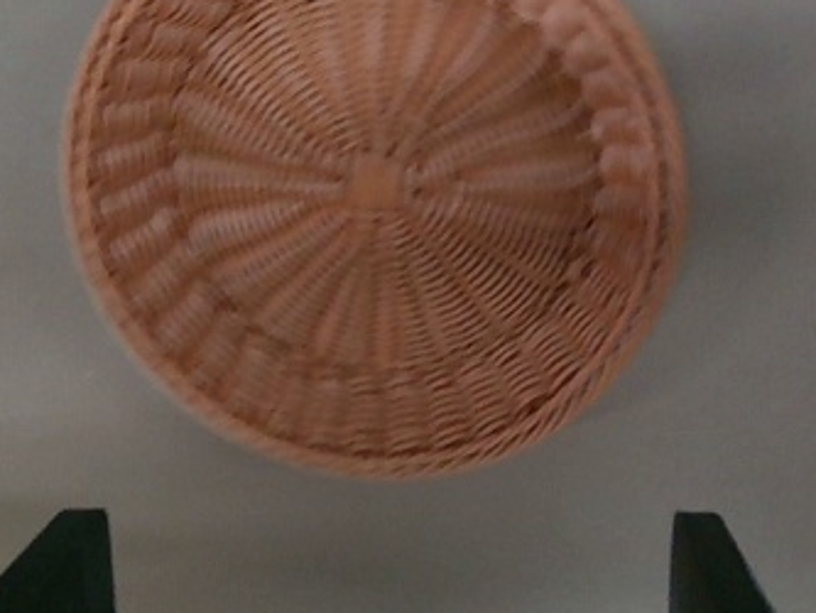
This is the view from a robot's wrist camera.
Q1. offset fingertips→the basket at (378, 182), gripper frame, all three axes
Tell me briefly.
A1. 3.3 cm left, 1.8 cm up and 33.0 cm forward, gripper frame.

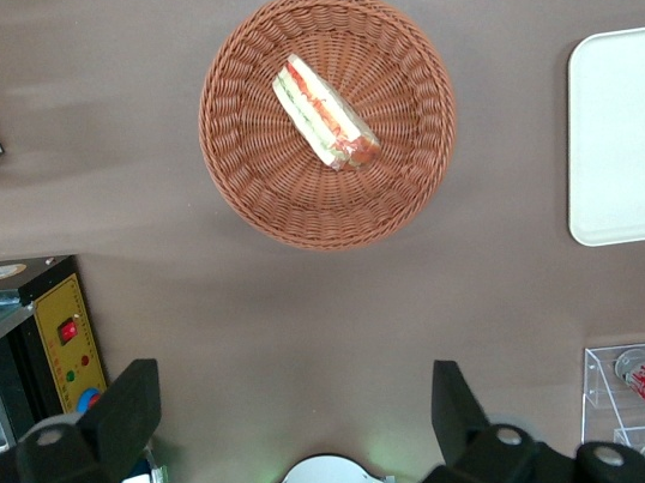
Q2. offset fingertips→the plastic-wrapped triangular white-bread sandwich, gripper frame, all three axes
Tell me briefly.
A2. 2.3 cm right, 7.8 cm up and 31.4 cm forward, gripper frame.

